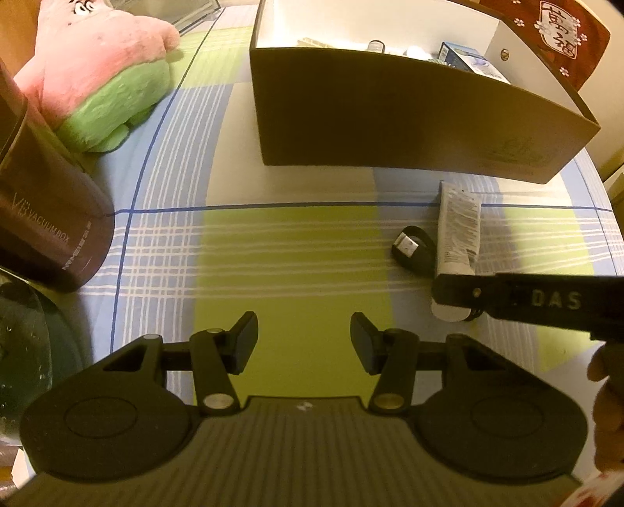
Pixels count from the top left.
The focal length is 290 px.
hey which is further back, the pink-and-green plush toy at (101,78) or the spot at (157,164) The spot at (157,164).
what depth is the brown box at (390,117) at About 19.4 centimetres.
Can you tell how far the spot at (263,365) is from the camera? About 18.8 centimetres.
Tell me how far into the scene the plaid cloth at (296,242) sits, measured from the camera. About 22.5 centimetres.
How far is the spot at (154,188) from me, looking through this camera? About 23.8 centimetres.
